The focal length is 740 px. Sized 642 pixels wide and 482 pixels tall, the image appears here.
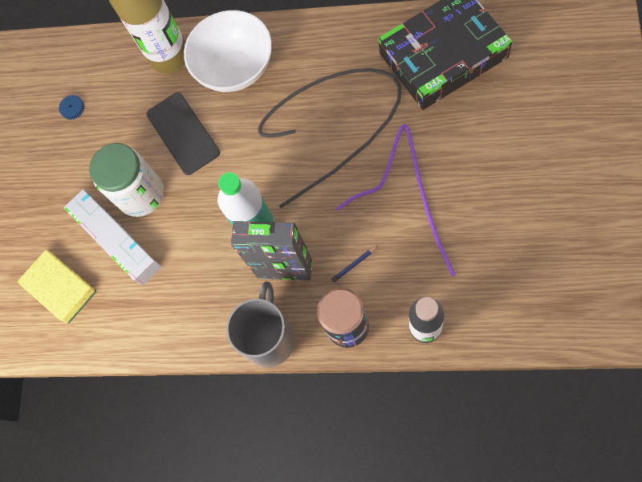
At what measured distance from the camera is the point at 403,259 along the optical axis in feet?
3.82

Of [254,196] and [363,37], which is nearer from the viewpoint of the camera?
[254,196]

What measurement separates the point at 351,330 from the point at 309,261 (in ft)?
0.56

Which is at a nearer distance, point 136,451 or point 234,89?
point 234,89

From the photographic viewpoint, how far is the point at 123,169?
113.4 cm

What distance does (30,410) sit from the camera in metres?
2.04

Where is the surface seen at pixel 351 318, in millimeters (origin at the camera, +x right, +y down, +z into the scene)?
(42, 107, 1022)

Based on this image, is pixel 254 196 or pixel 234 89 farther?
pixel 234 89

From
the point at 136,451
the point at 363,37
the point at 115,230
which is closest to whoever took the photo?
the point at 115,230

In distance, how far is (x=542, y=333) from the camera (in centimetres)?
110.4

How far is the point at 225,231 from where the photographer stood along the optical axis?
1.22m

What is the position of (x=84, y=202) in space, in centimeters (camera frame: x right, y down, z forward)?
(-39.1, -6.3, 122.0)

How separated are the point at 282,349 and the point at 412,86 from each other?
480mm

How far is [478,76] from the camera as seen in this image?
4.084 ft

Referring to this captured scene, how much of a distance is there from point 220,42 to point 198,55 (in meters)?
0.05

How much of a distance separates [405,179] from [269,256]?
287 millimetres

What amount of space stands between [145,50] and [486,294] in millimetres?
696

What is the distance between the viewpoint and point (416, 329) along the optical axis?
3.420 feet

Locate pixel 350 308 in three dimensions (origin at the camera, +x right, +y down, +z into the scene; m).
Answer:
(0.041, 0.093, 1.027)

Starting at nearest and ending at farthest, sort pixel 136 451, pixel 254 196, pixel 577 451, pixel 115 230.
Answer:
pixel 254 196 < pixel 115 230 < pixel 577 451 < pixel 136 451

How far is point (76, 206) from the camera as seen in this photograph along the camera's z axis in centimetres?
122.0

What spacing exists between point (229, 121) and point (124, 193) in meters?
0.24

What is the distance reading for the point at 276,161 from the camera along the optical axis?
1.24 m
